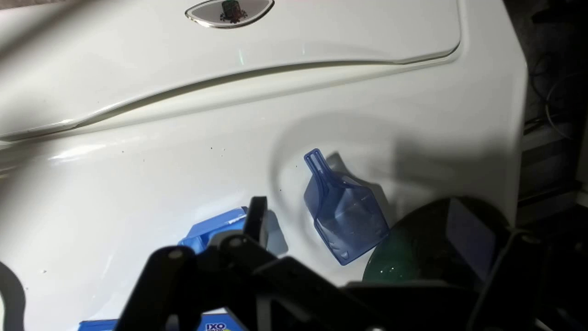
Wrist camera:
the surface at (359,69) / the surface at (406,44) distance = 62 mm
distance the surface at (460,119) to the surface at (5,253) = 509 mm
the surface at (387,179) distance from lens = 410 mm
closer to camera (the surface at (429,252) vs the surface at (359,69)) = the surface at (359,69)
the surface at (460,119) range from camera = 408 mm
